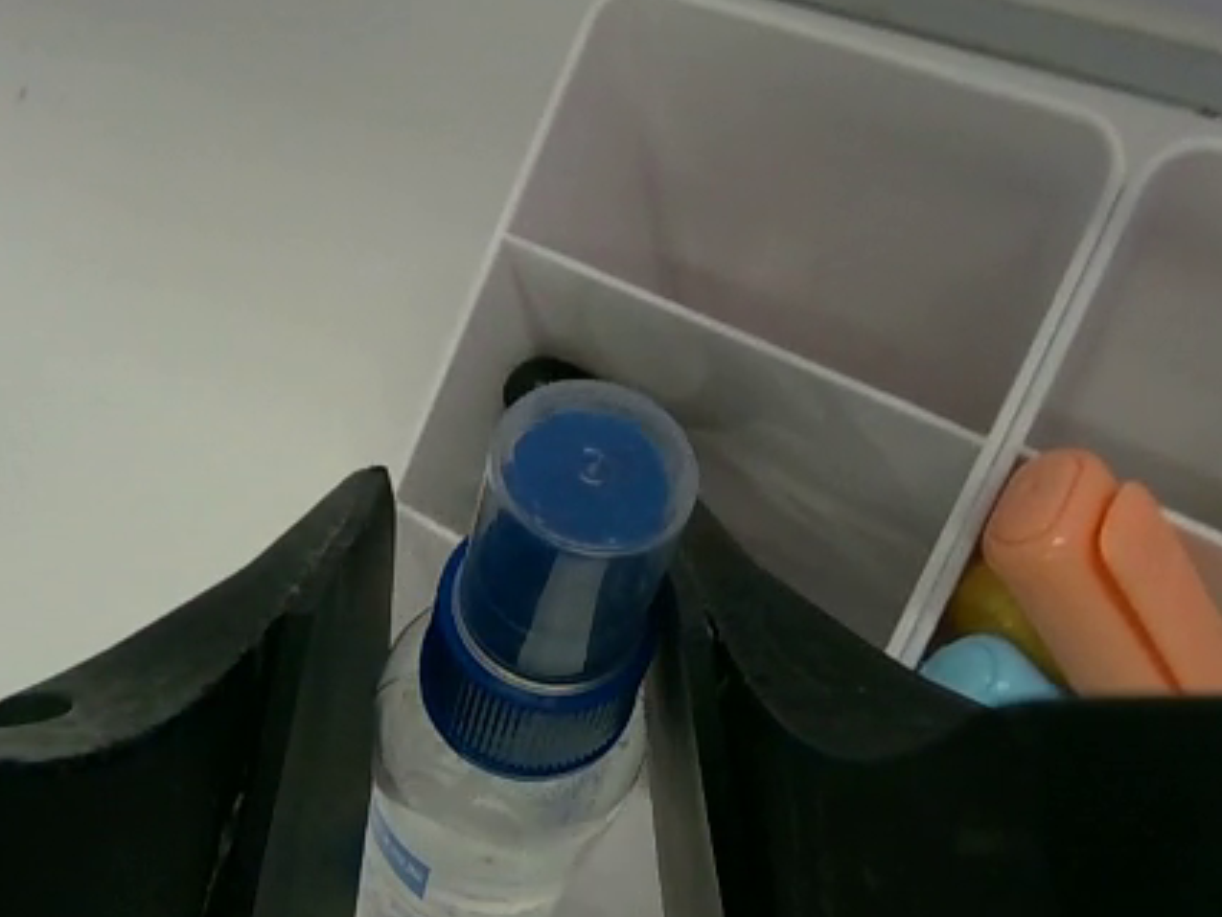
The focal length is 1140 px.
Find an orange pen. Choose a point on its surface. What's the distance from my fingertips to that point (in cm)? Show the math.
Where the fingertips would meet: at (515, 494), depth: about 14.9 cm
Orange pen: at (1082, 547), depth: about 15.8 cm
Forward = object depth - fingertip depth = 15.8 - 14.9 = 0.9 cm
Right of the fingertips: about 7.9 cm
Down from the fingertips: about 0.9 cm
Straight-line distance = sqrt(forward^2 + right^2 + down^2) = sqrt(0.9^2 + 7.9^2 + 0.9^2) = 8.0 cm
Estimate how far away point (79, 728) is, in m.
0.068
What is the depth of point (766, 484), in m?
0.236
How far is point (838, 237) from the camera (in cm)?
23.3
